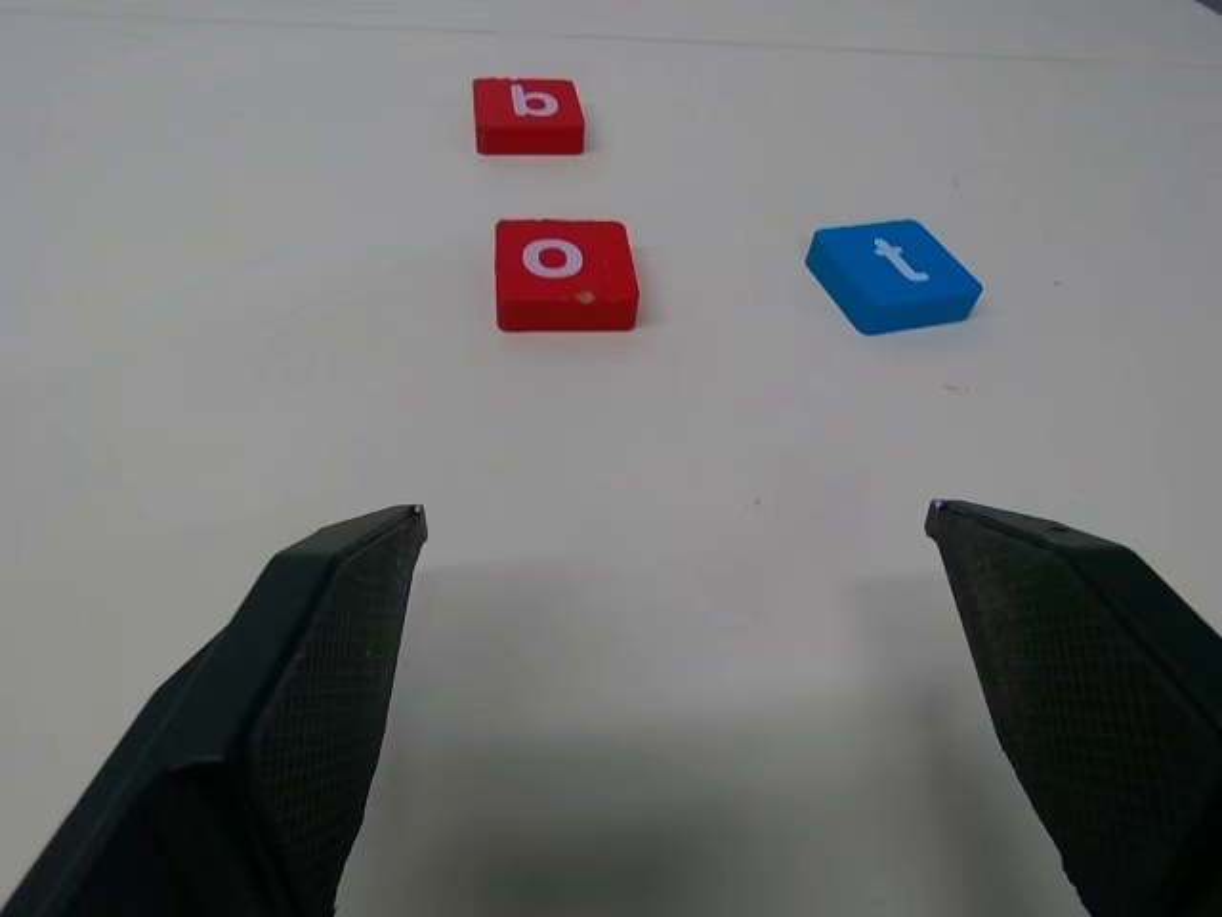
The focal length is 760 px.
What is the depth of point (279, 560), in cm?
7.6
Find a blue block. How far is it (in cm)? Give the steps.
Pixel: (888, 276)
Opposite edges: (824, 284), (964, 268)
Span in pixels = √((964 − 824)² + (284 − 268)²) = 141 px
Physical span ≈ 3.5 cm
Distance = focal length × physical span / span in pixels = 760 × 3.5 / 141 = 18.9 cm
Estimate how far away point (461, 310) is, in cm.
18.2
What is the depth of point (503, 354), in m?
0.173
